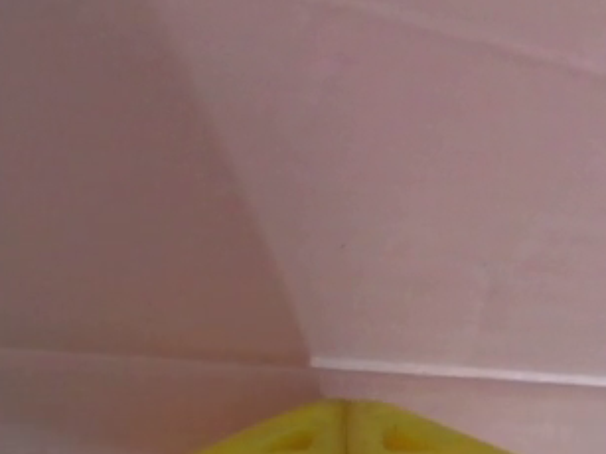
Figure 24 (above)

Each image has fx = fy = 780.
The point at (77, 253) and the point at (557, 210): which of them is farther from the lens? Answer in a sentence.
Comparing the point at (77, 253) with the point at (557, 210), the object at greater depth is the point at (557, 210).

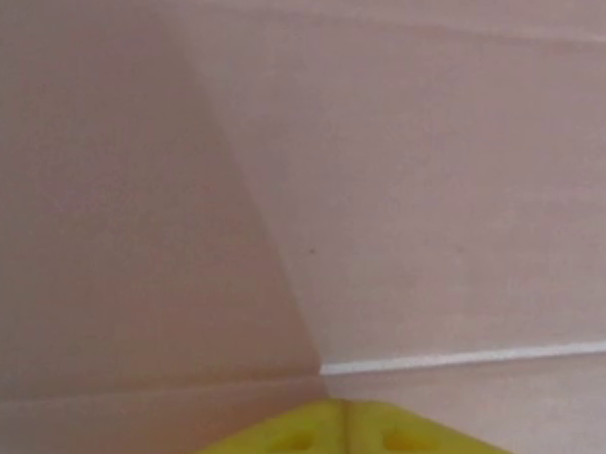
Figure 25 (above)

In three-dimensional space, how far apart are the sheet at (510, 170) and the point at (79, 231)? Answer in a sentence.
A string stretched from the sheet at (510, 170) to the point at (79, 231) would measure 5.4 cm.

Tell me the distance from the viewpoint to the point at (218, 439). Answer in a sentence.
From the lens, the point at (218, 439) is about 9.4 cm away.

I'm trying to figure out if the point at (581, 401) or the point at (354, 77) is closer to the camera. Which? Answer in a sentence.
The nearer to the camera, of the point at (581, 401) and the point at (354, 77), is the point at (354, 77).

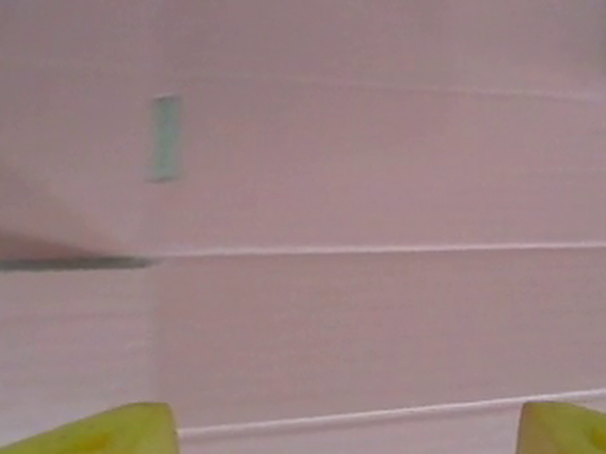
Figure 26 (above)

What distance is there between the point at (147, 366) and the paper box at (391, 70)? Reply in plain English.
Straight-line distance, the point at (147, 366) to the paper box at (391, 70): 9.6 cm.

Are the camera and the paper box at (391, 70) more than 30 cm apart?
No.

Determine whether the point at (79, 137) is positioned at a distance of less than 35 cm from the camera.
Yes.

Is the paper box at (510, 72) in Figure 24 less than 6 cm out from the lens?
No.

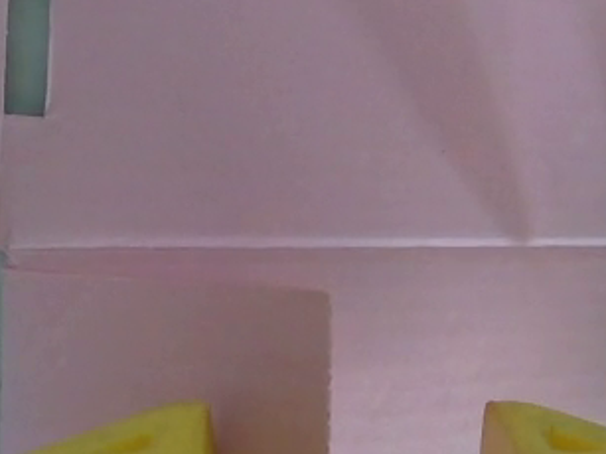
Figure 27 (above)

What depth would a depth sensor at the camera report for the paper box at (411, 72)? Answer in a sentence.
The paper box at (411, 72) sits 12.0 cm from the camera.

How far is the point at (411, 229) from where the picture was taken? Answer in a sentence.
Looking through the camera, the point at (411, 229) is about 12.4 cm away.

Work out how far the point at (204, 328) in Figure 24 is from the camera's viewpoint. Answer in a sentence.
Looking through the camera, the point at (204, 328) in Figure 24 is about 8.8 cm away.

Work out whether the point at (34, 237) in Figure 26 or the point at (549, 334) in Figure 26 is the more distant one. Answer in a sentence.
Of the point at (34, 237) in Figure 26 and the point at (549, 334) in Figure 26, the one with the larger depth is the point at (549, 334) in Figure 26.

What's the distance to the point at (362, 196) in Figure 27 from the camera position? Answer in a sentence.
The z-distance from the camera to the point at (362, 196) in Figure 27 is 12.0 cm.

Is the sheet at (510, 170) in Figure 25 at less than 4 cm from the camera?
No.

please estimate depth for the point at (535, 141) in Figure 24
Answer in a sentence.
The camera is separated from the point at (535, 141) in Figure 24 by 10.1 cm.

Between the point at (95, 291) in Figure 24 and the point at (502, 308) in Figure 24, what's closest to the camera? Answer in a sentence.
When the point at (95, 291) in Figure 24 and the point at (502, 308) in Figure 24 are compared by distance to the camera, the closer is the point at (95, 291) in Figure 24.

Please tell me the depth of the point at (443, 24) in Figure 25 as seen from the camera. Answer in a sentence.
The distance from the camera to the point at (443, 24) in Figure 25 is 9.3 cm.

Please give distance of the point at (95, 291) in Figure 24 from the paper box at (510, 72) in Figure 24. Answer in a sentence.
The point at (95, 291) in Figure 24 and the paper box at (510, 72) in Figure 24 sit about 5.7 cm from each other.

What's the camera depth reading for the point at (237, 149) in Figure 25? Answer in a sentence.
As far as I can tell, the point at (237, 149) in Figure 25 is 8.7 cm from the camera.

